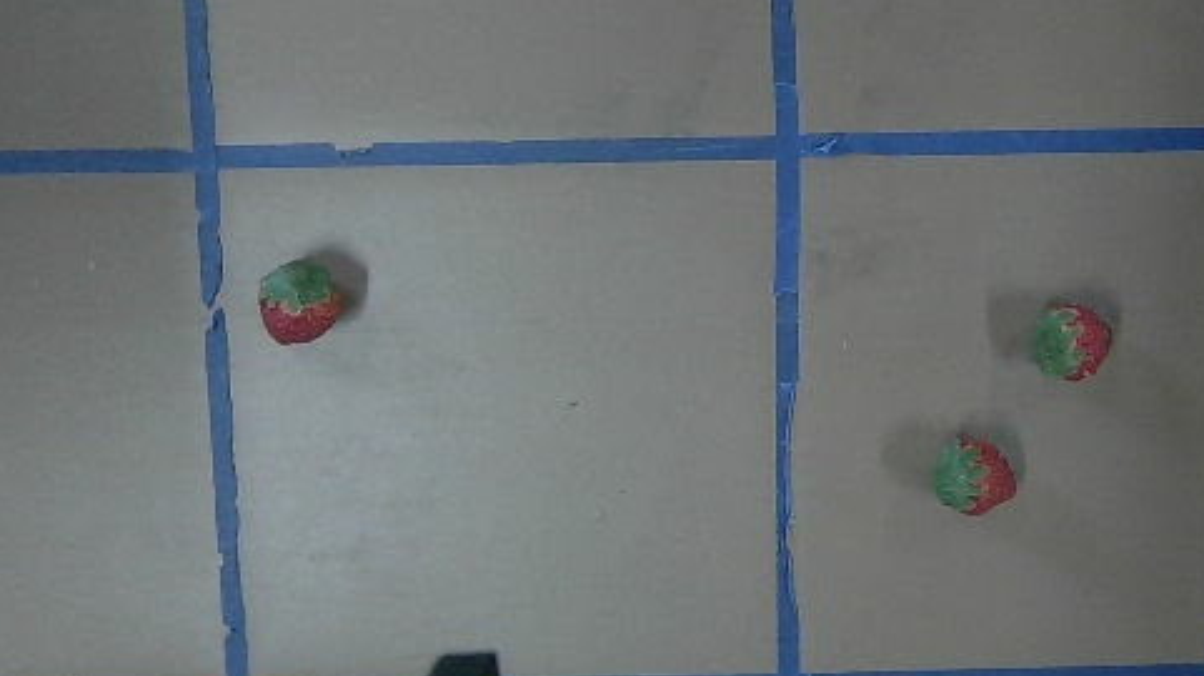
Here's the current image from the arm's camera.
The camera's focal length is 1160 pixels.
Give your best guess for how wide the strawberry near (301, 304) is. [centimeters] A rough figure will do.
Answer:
roughly 3 centimeters
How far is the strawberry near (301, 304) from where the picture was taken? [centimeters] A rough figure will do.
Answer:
47 centimeters, roughly.
